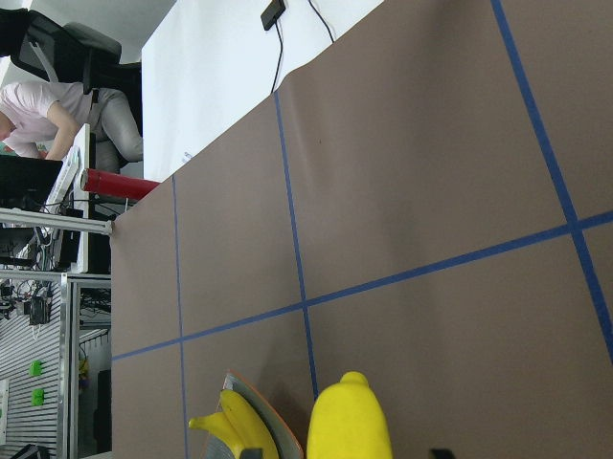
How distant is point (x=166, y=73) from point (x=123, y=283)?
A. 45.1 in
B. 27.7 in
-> B.
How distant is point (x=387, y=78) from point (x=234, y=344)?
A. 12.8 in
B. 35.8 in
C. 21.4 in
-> C.
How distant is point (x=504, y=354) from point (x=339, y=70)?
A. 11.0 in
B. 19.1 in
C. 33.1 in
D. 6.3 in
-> B.
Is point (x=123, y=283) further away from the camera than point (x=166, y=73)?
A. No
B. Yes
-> A.
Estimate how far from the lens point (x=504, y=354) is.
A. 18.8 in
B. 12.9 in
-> A.
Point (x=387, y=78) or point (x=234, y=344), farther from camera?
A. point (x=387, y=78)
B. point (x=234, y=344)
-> B.
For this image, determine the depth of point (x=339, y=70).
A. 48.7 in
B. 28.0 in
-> B.
